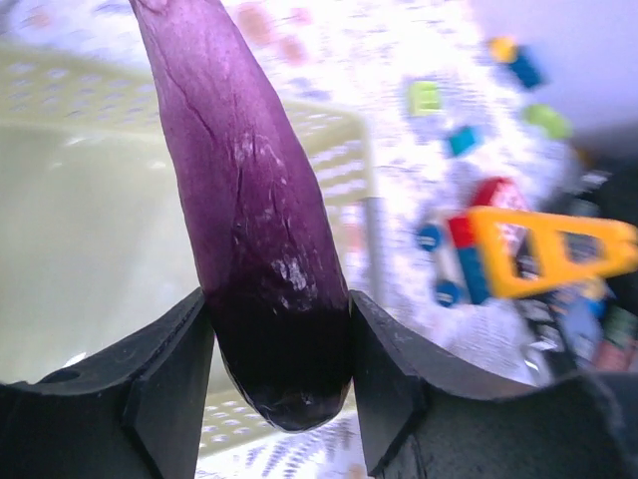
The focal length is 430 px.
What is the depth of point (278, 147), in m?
0.117
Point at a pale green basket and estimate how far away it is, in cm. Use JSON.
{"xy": [28, 259], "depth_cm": 25.6}
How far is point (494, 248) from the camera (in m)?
0.418
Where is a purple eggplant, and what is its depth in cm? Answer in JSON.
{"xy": [257, 222], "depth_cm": 11.6}
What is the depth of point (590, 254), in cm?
35.4
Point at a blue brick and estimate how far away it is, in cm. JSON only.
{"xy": [469, 254], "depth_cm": 42.8}
